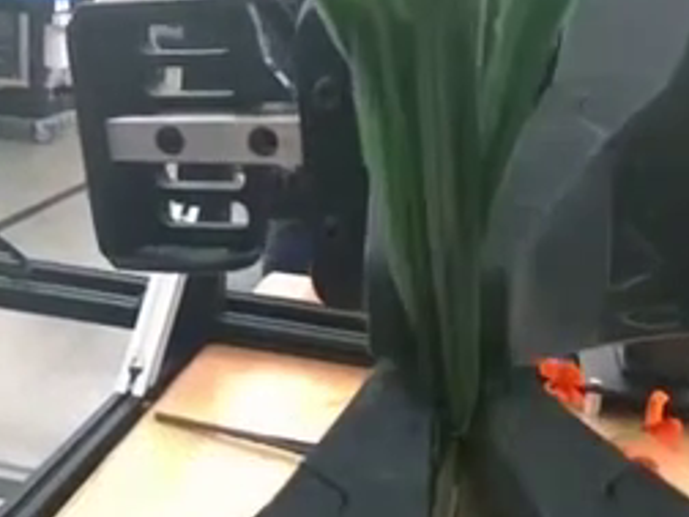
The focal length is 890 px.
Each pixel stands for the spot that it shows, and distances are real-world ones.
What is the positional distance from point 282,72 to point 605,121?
0.08 meters

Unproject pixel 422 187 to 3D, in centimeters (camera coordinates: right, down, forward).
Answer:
(0.8, -0.7, 9.0)

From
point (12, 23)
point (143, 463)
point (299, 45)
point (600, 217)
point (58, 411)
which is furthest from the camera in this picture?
point (12, 23)

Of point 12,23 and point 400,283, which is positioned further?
point 12,23

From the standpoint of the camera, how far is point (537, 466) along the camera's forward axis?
0.07 meters

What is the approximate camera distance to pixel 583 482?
0.07 metres

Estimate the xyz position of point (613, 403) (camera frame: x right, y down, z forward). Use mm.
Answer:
(197, 106, 645)

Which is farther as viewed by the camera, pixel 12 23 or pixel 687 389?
pixel 12 23

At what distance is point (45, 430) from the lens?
208.0cm

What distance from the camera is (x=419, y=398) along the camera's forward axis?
9.0 centimetres

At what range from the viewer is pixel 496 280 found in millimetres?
96

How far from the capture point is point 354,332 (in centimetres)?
70.0

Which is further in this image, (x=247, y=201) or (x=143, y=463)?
(x=143, y=463)

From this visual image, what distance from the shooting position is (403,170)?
9.0 centimetres

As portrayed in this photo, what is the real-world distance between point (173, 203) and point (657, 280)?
0.332ft

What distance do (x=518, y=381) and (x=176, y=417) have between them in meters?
0.51

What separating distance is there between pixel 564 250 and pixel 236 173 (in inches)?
3.68

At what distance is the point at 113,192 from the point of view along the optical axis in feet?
0.61

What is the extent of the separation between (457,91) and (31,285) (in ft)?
2.29

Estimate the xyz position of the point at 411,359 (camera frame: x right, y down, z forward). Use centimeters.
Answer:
(0.7, 1.1, 9.8)

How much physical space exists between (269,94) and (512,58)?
100 mm

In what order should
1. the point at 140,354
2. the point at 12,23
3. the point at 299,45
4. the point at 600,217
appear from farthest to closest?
the point at 12,23, the point at 140,354, the point at 299,45, the point at 600,217

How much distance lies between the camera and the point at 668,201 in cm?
14.4
